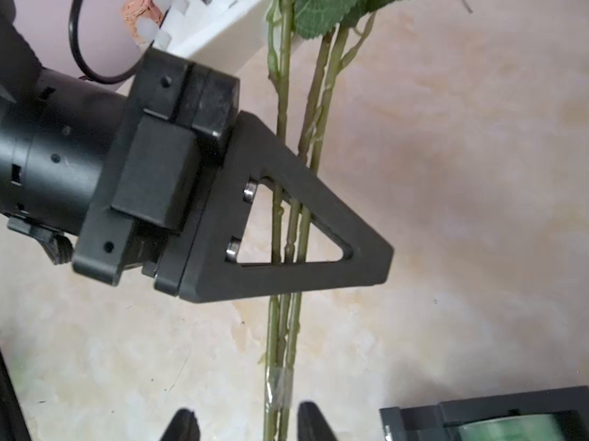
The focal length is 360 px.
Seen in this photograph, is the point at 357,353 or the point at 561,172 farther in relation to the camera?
the point at 561,172

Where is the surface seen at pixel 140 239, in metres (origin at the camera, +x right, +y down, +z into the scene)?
(-0.049, 0.005, 0.107)

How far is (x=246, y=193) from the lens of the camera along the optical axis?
0.129m

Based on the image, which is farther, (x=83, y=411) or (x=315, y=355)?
(x=83, y=411)

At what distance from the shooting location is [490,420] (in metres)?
0.215

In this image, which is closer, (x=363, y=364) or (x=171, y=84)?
(x=171, y=84)

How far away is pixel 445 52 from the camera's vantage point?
1.405ft

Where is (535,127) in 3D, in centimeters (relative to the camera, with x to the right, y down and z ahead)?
(21.6, -7.9, 36.2)

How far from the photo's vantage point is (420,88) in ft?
1.358

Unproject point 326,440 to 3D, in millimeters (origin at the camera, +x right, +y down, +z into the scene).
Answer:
(6, 45, 80)

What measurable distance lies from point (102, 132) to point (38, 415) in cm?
37.9

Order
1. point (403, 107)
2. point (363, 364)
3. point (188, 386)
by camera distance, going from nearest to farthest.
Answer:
point (363, 364), point (188, 386), point (403, 107)

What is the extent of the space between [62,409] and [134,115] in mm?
377

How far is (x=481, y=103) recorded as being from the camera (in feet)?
1.271

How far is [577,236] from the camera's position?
31.2cm

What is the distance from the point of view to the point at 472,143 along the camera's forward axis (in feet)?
1.214

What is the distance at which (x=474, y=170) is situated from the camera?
1.171ft

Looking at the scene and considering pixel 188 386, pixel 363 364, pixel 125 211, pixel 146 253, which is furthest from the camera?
pixel 188 386

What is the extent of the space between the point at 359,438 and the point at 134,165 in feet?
0.875

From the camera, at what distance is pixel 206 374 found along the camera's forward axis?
32.5cm

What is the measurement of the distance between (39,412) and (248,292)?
37.1 centimetres

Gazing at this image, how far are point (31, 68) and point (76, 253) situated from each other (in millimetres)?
64
